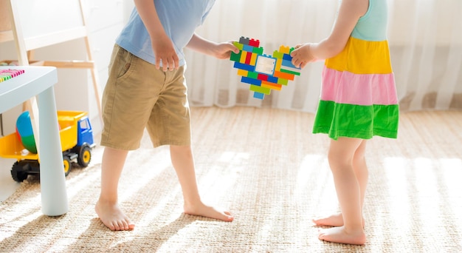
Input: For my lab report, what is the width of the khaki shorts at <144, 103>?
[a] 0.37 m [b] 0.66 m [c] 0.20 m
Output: [a] 0.37 m
